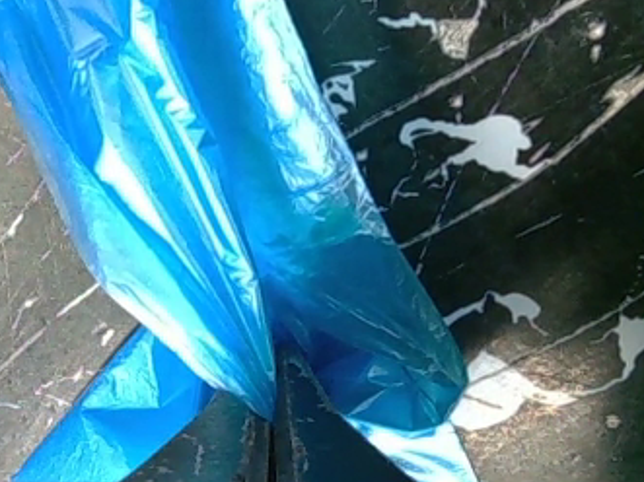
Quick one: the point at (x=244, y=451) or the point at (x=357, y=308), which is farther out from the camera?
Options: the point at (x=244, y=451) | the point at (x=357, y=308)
the point at (x=357, y=308)
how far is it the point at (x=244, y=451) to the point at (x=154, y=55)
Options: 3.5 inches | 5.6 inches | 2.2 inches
2.2 inches
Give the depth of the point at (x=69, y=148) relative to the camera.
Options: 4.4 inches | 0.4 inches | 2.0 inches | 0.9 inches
4.4 inches
